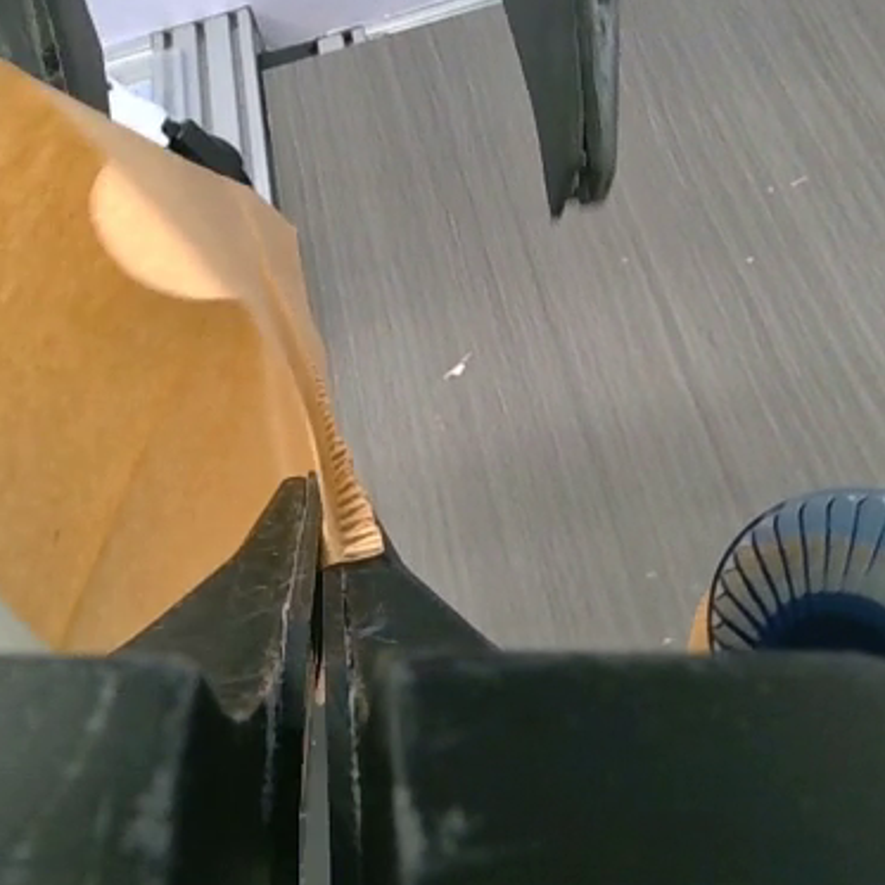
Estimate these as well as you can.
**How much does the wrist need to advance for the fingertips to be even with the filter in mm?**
The filter is 69 mm ahead.

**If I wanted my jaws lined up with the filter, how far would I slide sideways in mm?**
About 183 mm right.

